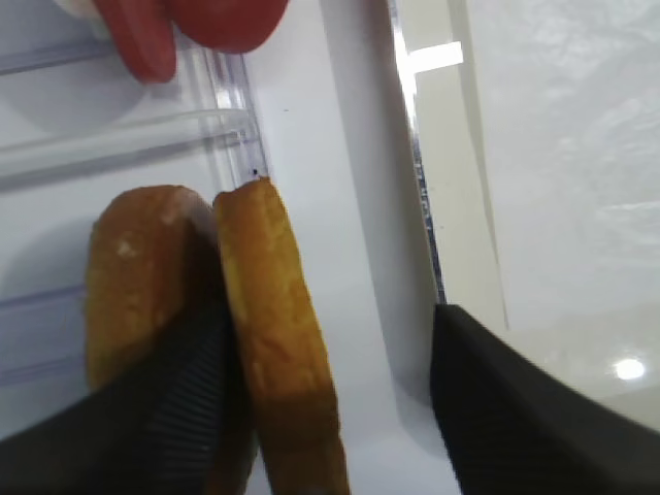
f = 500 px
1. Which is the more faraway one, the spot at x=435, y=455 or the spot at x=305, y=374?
spot at x=435, y=455
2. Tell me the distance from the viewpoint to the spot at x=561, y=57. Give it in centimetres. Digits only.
20.6
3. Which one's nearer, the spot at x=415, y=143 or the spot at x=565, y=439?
spot at x=565, y=439
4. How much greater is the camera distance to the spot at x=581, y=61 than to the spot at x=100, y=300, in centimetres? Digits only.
9.7
